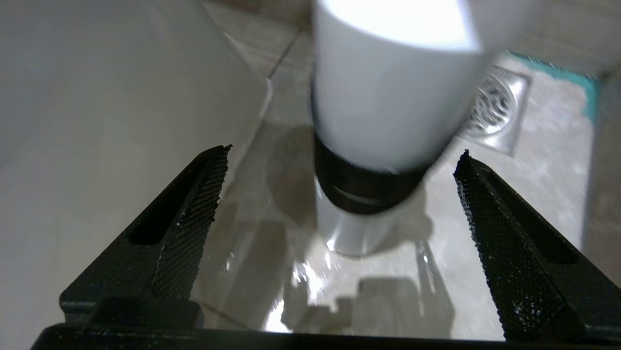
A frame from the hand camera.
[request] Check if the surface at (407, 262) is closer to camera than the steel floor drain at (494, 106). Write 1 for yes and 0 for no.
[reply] 1
